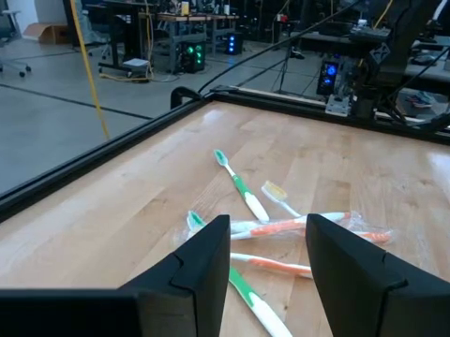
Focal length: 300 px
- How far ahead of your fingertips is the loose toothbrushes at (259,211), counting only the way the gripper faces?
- 9.2 in
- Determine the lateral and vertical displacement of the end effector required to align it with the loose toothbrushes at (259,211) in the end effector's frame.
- right 0.6 in / down 4.5 in
